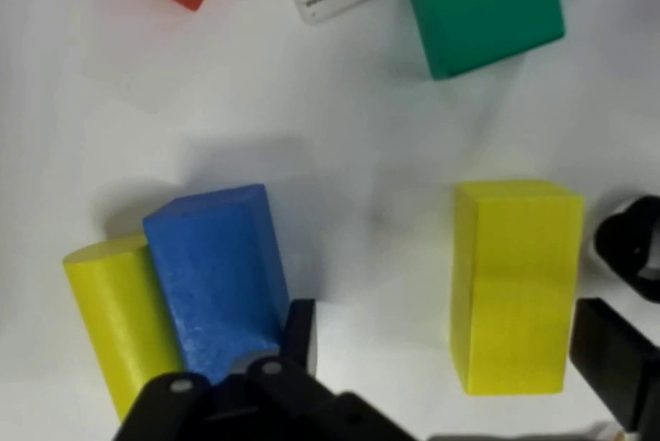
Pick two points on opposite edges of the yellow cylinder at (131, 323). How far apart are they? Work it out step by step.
Physical size ≈ 2.4 cm
Endpoints: (90, 338), (168, 311)
Size in pixels = √((168 - 90)² + (338 - 311)²) = 83 px
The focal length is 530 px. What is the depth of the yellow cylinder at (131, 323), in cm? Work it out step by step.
Depth = focal length × physical size / size in pixels = 530 × 2.4 / 83 = 15.3 cm
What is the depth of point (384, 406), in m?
0.192
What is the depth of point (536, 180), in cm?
16.0
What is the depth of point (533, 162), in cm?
16.4
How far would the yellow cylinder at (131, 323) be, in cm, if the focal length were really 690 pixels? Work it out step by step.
Depth = focal length × physical size / size in pixels = 690 × 2.4 / 83 = 20.0 cm
